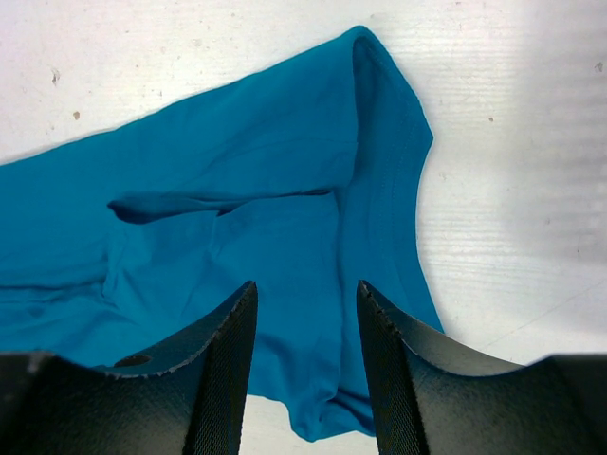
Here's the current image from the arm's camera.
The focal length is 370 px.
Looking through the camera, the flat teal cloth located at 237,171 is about 239 mm away.
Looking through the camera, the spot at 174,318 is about 279 mm away.
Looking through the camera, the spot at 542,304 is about 237 mm away.
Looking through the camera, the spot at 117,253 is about 261 mm away.
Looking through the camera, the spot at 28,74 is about 256 mm away.
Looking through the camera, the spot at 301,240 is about 245 mm away.
